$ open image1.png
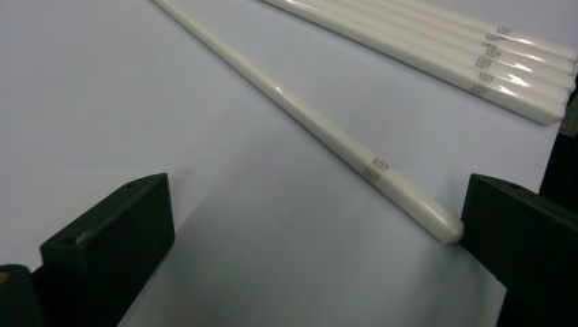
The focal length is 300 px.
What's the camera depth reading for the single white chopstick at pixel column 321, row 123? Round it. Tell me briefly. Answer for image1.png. The single white chopstick at pixel column 321, row 123 sits about 11 cm away.
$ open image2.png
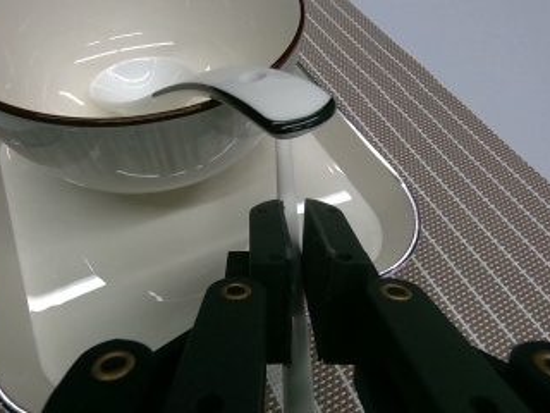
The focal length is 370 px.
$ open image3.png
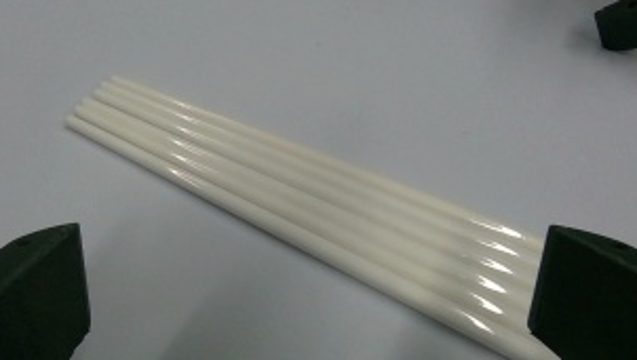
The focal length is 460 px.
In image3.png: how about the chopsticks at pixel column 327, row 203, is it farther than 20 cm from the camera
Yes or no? no
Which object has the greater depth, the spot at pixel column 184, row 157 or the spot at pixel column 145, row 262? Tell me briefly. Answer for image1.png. I'd go with the spot at pixel column 184, row 157.
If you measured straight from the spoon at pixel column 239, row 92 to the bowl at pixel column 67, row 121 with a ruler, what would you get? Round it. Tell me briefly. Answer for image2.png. approx 4 cm
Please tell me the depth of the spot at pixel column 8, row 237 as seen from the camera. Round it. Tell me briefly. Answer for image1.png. 10 cm.
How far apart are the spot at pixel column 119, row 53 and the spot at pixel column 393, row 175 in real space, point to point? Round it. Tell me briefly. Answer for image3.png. Around 11 cm, point to point.
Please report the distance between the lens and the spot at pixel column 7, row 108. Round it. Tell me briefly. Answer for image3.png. Around 15 cm.
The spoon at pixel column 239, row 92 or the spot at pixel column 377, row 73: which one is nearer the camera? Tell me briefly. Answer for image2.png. The spoon at pixel column 239, row 92 is closer to the camera.
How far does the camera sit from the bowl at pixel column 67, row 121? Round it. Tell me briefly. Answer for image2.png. Around 9 cm.
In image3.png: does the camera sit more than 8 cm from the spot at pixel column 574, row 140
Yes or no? yes
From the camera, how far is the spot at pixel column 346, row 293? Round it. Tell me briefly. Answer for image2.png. Roughly 8 cm.
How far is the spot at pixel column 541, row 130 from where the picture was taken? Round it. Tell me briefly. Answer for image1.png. 11 cm.
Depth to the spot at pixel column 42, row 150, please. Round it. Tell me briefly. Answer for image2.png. 10 cm or so.
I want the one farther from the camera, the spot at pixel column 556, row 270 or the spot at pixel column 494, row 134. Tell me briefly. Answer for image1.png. That would be the spot at pixel column 494, row 134.
